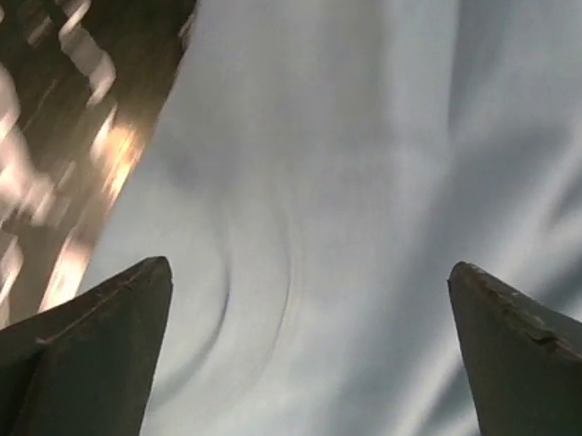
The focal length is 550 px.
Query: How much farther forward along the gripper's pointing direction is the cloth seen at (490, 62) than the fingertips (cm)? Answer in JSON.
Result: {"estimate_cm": 8.2}
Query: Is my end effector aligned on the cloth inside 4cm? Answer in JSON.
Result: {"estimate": false}
